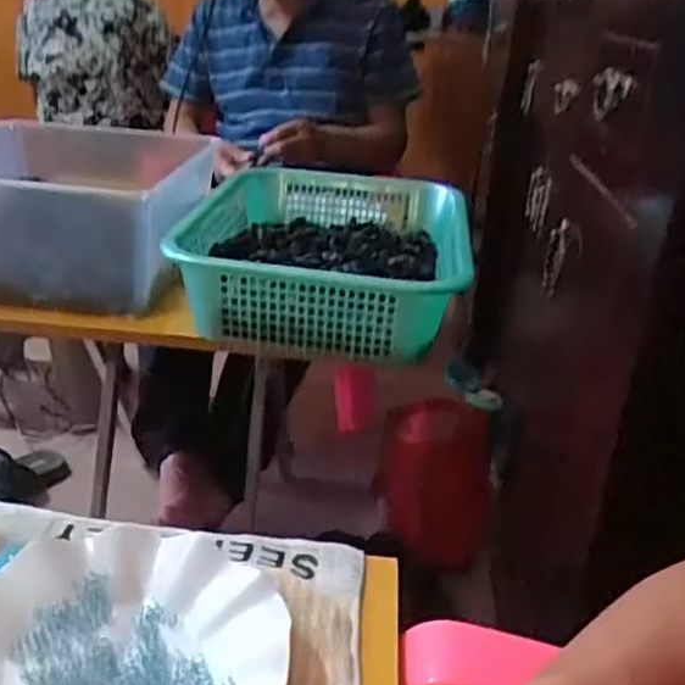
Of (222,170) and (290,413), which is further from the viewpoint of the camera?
(222,170)

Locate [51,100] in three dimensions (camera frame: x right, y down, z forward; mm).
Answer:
(-706, -587, 1853)

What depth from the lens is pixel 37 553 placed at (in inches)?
17.05

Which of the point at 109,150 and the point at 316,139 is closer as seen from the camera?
the point at 109,150

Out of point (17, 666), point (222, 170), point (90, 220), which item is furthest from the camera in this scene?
point (222, 170)

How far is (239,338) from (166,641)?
385mm

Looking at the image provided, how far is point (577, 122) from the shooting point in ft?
4.16

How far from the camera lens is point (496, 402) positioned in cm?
134.4

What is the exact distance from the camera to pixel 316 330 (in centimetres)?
73.9

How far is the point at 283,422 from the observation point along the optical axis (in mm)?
1321

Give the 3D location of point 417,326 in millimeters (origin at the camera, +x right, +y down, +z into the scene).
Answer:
(70, -15, 719)

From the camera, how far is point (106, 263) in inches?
31.80

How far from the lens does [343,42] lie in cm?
177.2

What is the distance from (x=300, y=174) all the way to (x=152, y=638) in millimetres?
766

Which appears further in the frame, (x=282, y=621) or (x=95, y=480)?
(x=95, y=480)

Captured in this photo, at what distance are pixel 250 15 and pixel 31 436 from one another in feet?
3.12

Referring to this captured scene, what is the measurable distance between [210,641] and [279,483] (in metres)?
0.92

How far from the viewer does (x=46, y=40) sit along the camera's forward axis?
5.907 feet

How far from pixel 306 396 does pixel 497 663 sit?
90.1cm

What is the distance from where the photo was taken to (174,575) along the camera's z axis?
1.454 feet

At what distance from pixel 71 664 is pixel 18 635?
3.8cm

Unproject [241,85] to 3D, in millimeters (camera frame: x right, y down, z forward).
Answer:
(-203, -515, 1547)

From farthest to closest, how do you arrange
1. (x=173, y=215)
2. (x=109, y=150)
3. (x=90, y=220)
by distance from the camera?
1. (x=173, y=215)
2. (x=109, y=150)
3. (x=90, y=220)
